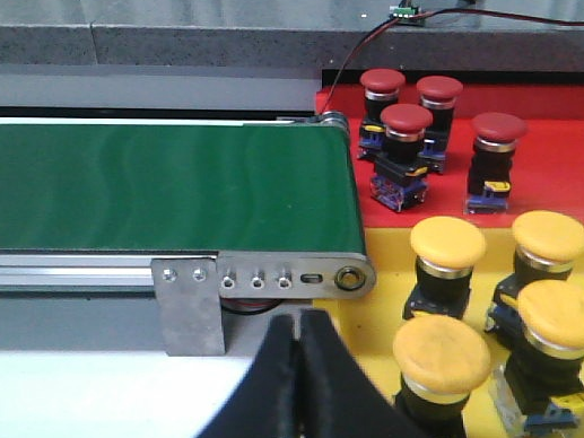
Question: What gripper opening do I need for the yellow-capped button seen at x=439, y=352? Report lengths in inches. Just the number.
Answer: 1.4

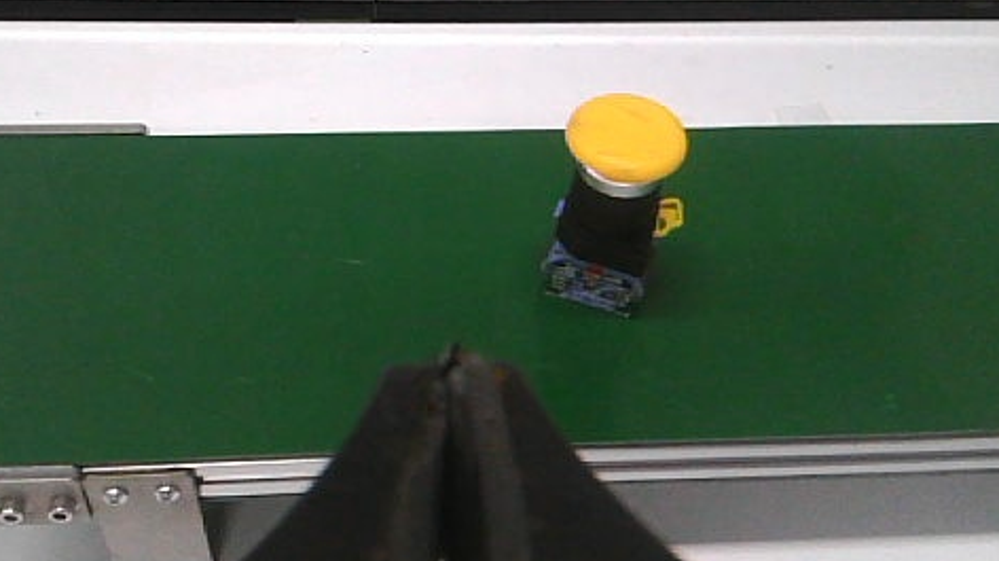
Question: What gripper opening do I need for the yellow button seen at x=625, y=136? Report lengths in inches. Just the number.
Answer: 1.5

